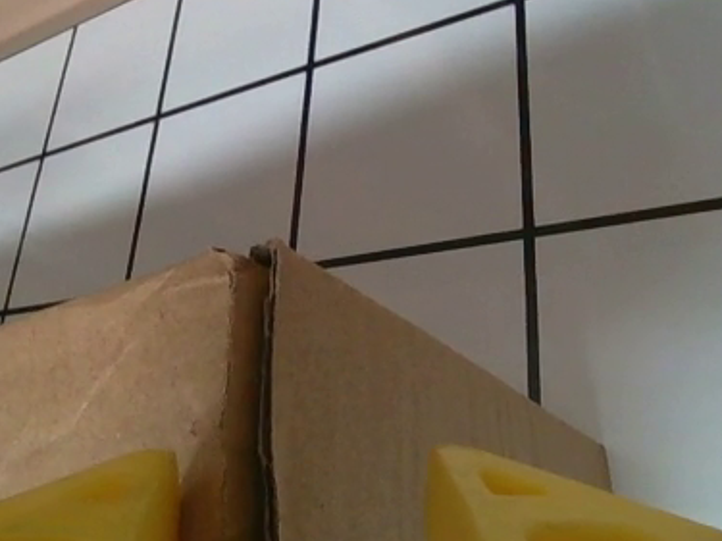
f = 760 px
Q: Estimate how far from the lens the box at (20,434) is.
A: Roughly 4.7 inches.
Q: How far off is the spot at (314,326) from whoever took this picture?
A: Roughly 4.4 inches.
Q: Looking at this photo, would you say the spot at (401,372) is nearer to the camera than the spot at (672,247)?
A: Yes.
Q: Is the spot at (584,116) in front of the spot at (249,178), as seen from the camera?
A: Yes.
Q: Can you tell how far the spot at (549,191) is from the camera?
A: Roughly 10.4 inches.
